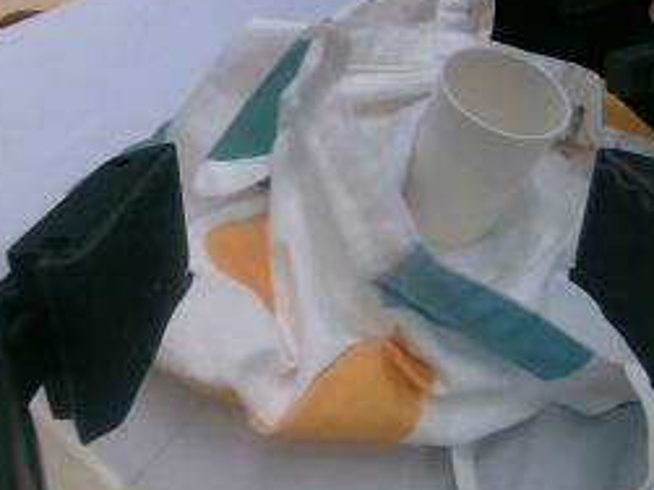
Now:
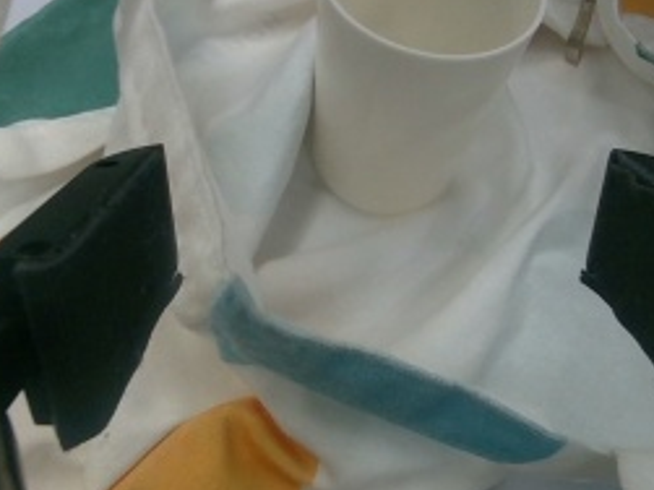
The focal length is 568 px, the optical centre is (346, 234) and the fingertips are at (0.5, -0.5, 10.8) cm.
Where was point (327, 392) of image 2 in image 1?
[455, 319]
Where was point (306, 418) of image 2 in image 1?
[432, 344]
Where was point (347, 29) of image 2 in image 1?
[459, 115]
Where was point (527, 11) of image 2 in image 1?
[558, 117]
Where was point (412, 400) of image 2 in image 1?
[508, 322]
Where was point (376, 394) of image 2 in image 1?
[487, 319]
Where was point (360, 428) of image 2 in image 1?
[463, 355]
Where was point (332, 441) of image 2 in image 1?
[447, 360]
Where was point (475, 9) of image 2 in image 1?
[518, 113]
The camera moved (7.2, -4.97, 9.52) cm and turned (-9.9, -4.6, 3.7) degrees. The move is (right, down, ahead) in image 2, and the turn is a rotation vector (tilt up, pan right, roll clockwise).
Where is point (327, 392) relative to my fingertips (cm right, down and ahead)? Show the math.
Match in image 1: (455, 319)
Lens distortion: small
With the camera's turn undone = (455, 319) rotated by (9.9, 4.6, -3.7) degrees = (504, 212)
Disparity in y = 212 - 392 = -180 px
Pixels from centre = 212 - 234 = -22 px
Depth = (focal length * move down - pixels from centre * move ahead) / disparity = (568 * (-4.97) - (-22) * 9.52) / (-180) = (-2822.96 - (-209.44)) / (-180) = -2613.52 / (-180) = 14.5 cm
Right of the camera = (x - centre x) * depth / focal length = (327 - 346) * 14.5 / 568 = -0.5 cm
Down from the camera = (y - centre y) * depth / focal length = (392 - 234) * 14.5 / 568 = 4.0 cm
From the fingertips = (right, down, depth) - fingertips = (-0.5, 4.0, 14.5) - (0.5, -0.5, 10.8) = (-1.0, 4.5, 3.7) cm
Would the fingertips close on that exact spot? no
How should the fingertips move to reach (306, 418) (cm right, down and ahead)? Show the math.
Match in image 1: (432, 344)
Lens distortion: small
With the camera's turn undone = (432, 344) rotated by (9.9, 4.6, -3.7) degrees = (481, 238)
Disparity in y = 238 - 418 = -180 px
Pixels from centre = 238 - 234 = 4 px
Depth = (focal length * move down - pixels from centre * move ahead) / disparity = (568 * (-4.97) - 4 * 9.52) / (-180) = (-2822.96 - 38.08) / (-180) = -2861.04 / (-180) = 15.9 cm
Right of the camera = (x - centre x) * depth / focal length = (306 - 346) * 15.9 / 568 = -1.1 cm
Down from the camera = (y - centre y) * depth / focal length = (418 - 234) * 15.9 / 568 = 5.2 cm
From the fingertips = (right, down, depth) - fingertips = (-1.1, 5.2, 15.9) - (0.5, -0.5, 10.8) = (-1.6, 5.7, 5.1) cm
Would the fingertips close on that exact spot? no
